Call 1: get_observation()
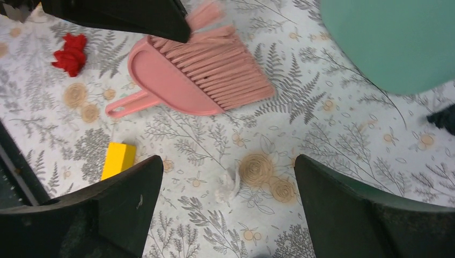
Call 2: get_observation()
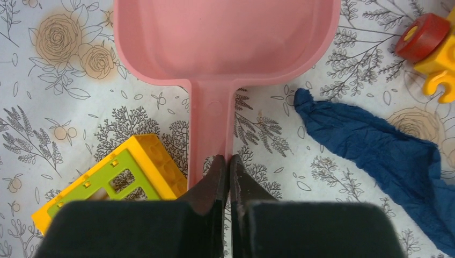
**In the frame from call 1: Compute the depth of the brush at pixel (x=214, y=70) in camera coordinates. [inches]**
8.0

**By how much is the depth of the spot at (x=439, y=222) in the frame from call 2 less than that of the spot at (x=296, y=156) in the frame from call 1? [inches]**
5.7

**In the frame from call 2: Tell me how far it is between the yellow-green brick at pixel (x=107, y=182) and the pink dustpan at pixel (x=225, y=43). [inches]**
4.8

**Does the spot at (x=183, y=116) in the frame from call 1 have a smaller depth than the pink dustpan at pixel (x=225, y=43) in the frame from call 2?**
Nope

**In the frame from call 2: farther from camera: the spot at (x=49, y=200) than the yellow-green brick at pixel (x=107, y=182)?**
Yep

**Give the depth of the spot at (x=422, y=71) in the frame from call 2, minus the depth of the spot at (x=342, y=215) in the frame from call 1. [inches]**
2.3

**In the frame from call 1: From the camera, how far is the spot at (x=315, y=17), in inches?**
12.5

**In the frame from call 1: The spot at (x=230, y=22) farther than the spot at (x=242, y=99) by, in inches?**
3.1

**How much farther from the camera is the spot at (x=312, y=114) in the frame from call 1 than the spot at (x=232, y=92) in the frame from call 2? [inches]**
6.2

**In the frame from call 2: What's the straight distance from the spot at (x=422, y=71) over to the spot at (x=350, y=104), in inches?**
1.8

